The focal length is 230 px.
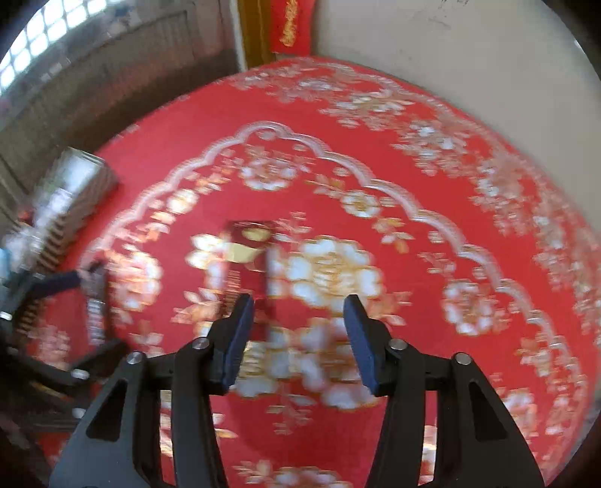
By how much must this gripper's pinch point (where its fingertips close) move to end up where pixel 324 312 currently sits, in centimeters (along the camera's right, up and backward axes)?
(1.6, -0.5, -1.1)

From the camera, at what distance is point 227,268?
157mm

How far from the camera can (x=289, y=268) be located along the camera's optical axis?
15.6cm

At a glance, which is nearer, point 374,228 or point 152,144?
point 374,228

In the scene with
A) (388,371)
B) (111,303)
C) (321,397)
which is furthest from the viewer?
(111,303)

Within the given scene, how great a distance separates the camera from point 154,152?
9.49 inches

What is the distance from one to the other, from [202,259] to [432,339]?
0.562 feet

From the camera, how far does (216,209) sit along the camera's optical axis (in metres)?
0.184

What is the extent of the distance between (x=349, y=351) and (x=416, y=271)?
0.074 meters

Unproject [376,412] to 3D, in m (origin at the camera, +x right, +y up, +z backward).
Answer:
(0.047, -0.100, -0.106)

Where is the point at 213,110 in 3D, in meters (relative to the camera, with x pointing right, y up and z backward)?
(-0.123, 0.197, -0.281)

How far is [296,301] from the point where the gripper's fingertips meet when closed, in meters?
0.016

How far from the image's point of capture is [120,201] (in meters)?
0.201

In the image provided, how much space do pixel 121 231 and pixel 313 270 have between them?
190 millimetres

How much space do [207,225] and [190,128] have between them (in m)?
0.182

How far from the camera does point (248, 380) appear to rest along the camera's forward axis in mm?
120

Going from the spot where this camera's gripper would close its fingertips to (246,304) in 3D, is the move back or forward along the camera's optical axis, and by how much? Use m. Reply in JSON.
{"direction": "back", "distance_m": 0.026}

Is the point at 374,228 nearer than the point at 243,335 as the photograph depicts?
No

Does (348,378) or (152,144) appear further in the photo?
(152,144)

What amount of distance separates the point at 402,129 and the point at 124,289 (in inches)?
13.28

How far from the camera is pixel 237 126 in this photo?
0.250m

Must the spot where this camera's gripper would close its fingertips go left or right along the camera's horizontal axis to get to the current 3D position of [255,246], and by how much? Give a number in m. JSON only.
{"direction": "left", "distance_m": 0.031}

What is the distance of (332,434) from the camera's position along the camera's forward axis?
101mm

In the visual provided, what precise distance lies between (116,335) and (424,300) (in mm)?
233

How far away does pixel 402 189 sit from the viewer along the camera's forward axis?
189 mm

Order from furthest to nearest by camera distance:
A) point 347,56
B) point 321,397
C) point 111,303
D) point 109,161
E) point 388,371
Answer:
point 347,56 > point 109,161 > point 111,303 > point 321,397 > point 388,371

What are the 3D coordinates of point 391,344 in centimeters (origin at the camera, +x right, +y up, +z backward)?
(3.3, -3.5, -7.3)
